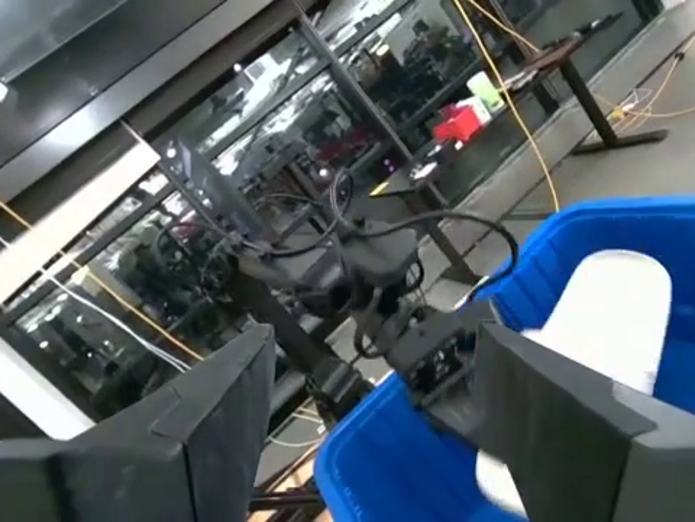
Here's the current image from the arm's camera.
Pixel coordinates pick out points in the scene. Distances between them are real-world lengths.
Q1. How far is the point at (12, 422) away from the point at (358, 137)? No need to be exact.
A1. approx. 3.6 meters

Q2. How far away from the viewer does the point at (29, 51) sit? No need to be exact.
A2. approx. 2.9 meters

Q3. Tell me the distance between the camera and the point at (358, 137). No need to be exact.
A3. approx. 4.0 meters

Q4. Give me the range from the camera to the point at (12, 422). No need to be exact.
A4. approx. 0.6 meters

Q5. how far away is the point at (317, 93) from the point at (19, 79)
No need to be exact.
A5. approx. 2.1 meters

